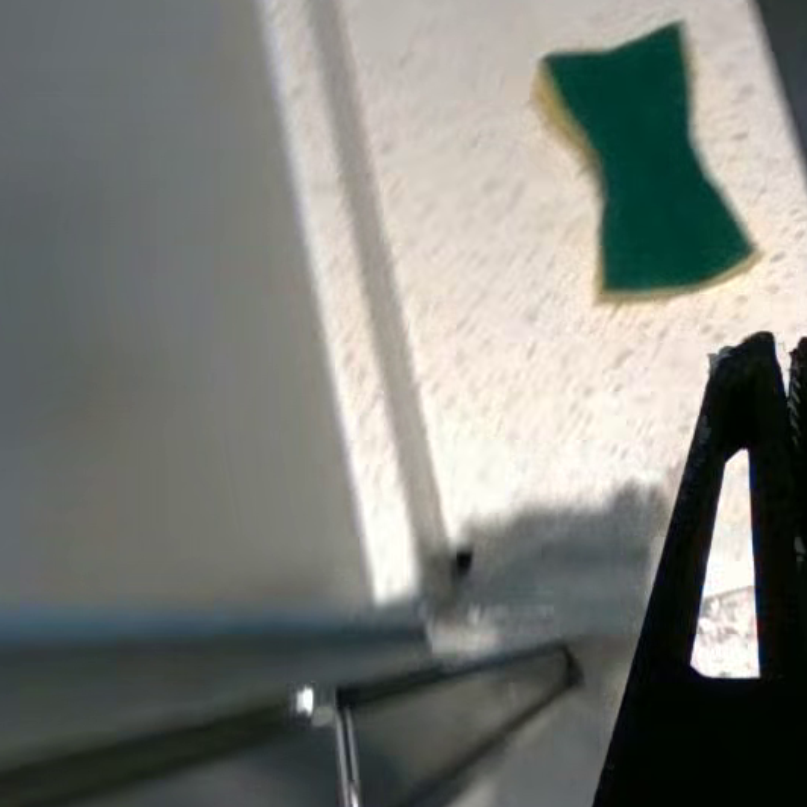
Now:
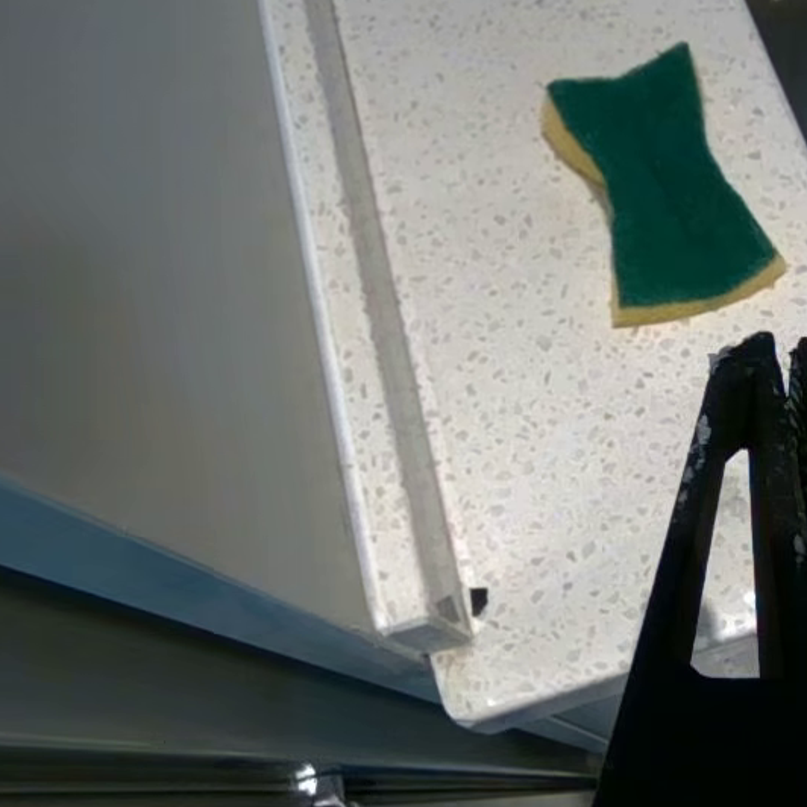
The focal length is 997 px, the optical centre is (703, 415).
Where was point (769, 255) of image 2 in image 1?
[749, 248]
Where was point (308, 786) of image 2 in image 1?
[306, 704]
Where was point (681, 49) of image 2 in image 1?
[674, 26]
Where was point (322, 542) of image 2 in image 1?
[332, 536]
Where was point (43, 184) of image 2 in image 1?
[100, 289]
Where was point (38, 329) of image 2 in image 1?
[111, 442]
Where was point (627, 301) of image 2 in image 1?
[611, 280]
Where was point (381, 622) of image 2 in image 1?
[378, 596]
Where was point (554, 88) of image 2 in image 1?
[549, 61]
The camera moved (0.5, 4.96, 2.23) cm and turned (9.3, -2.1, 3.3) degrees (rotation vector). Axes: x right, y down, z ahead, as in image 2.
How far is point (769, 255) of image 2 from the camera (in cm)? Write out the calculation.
Same point in image 1: (749, 248)
Lens distortion: small
Without the rotation = (749, 248) rotated by (-9.3, 2.1, -3.3) degrees = (780, 408)
Shift in y = 408 - 255 = 153 px
Pixels from centre = 408 - 415 = -7 px
Depth = (focal length * move down - pixels from centre * move ahead) / shift = (997 * 4.96 - (-7) * 2.23) / 153 = (4945.12 - (-15.61)) / 153 = 4960.73 / 153 = 32.4 cm
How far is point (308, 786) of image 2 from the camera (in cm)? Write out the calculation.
Same point in image 1: (306, 704)
Lens distortion: small
Without the rotation = (306, 704) rotated by (-9.3, 2.1, -3.3) degrees = (346, 907)
Shift in y = 907 - 786 = 121 px
Pixels from centre = 907 - 415 = 492 px
Depth = (focal length * move down - pixels from centre * move ahead) / shift = (997 * 4.96 - 492 * 2.23) / 121 = (4945.12 - 1097.16) / 121 = 3847.96 / 121 = 31.8 cm
